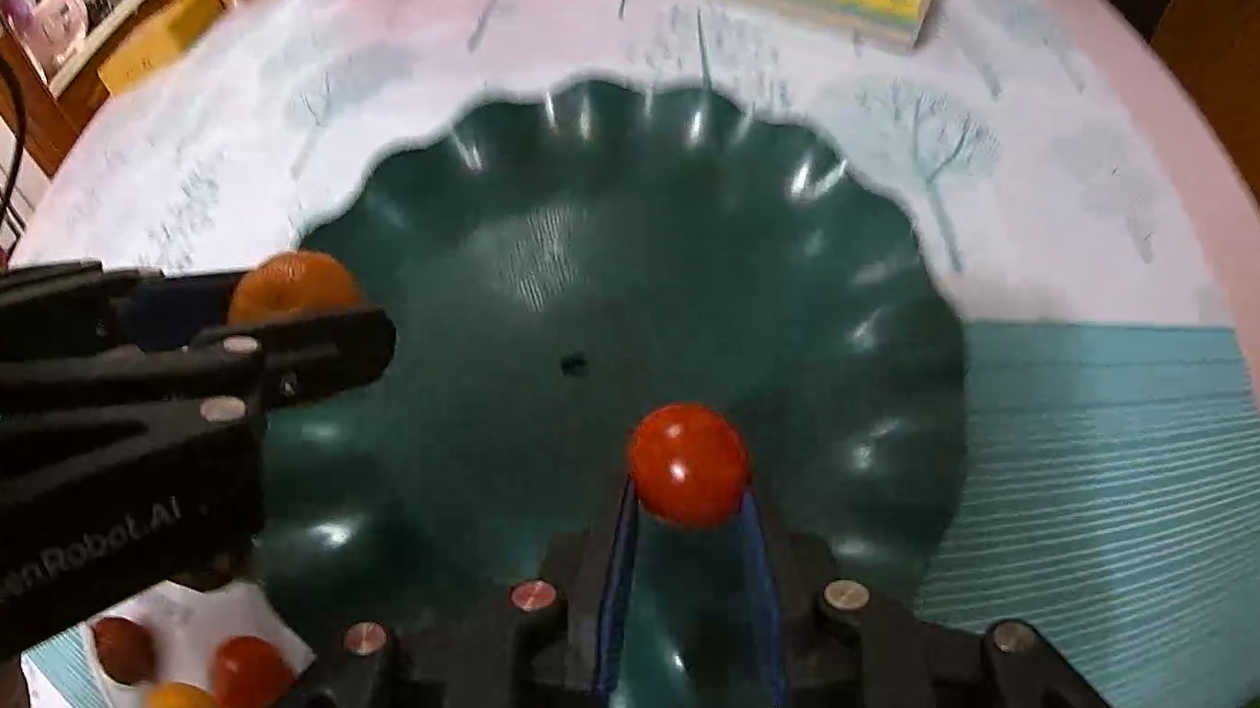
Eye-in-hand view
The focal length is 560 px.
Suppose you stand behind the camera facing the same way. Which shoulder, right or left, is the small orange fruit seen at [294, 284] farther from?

right

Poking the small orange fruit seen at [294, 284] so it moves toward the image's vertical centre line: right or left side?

left

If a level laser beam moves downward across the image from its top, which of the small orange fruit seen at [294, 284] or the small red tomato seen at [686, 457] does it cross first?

the small orange fruit

